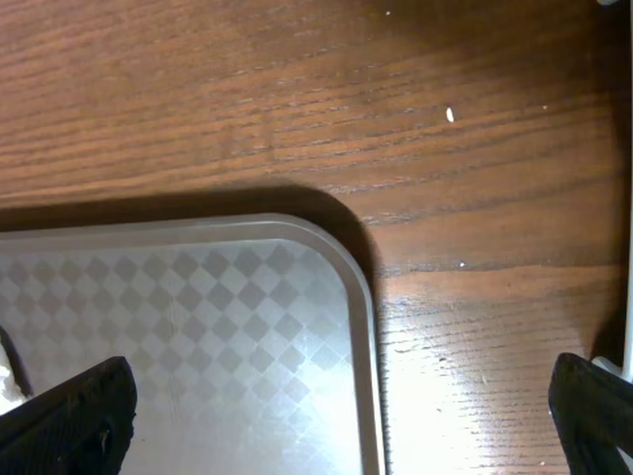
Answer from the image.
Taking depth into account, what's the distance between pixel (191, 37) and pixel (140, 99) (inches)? 1.6 inches
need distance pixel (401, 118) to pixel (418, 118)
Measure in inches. 0.3 inches
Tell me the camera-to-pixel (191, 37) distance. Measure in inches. 8.2 inches
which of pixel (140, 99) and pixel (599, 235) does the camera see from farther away pixel (140, 99)
